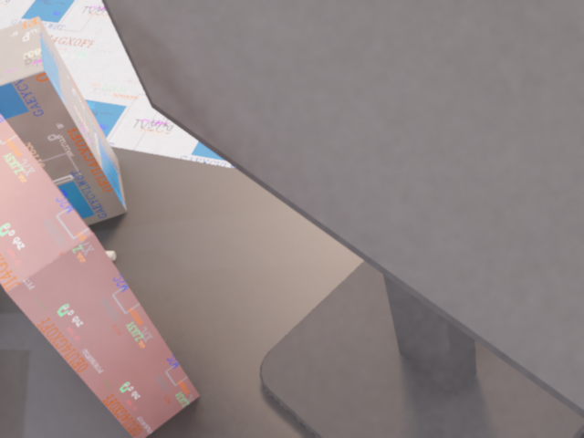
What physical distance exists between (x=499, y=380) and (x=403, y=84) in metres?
0.33

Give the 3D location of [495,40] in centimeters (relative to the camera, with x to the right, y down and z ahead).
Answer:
(7.2, -6.3, 30.1)

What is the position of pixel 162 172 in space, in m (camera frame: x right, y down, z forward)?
(-0.128, -0.046, 0.837)

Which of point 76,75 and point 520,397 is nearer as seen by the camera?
point 520,397

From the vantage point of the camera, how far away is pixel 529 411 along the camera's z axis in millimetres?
608

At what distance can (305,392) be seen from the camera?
65.3 cm

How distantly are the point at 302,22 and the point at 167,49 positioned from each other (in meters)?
0.18

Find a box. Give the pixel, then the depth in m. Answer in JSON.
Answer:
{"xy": [57, 122], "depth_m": 0.711}

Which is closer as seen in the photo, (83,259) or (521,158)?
(521,158)

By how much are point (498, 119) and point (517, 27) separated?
0.05 m

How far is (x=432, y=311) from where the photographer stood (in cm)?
54.7

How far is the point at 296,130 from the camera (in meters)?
0.49

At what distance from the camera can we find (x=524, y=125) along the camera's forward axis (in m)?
0.32

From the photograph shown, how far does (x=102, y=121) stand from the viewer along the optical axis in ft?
6.70

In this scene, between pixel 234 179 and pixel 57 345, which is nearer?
pixel 57 345

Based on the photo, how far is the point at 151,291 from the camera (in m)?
0.75

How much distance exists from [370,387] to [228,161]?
203 millimetres

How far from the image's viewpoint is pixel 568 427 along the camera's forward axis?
1.955 feet
